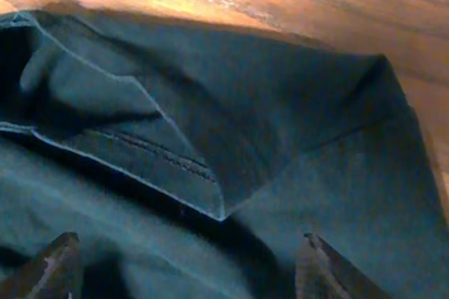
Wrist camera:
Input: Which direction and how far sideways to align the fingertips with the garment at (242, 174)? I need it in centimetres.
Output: 1.9 cm to the right, more or less.
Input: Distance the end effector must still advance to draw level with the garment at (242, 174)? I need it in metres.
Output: 0.055 m forward.
